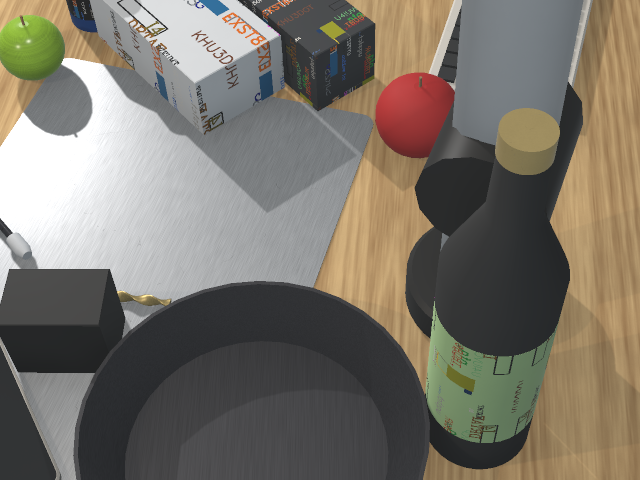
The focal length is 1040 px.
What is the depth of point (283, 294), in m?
0.776
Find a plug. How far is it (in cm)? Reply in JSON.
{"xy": [16, 242], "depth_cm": 84.7}
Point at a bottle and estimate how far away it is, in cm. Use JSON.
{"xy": [497, 304], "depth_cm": 57.7}
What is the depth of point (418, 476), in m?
0.677
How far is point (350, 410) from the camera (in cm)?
75.4
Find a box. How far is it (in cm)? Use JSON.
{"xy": [60, 319], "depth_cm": 73.6}
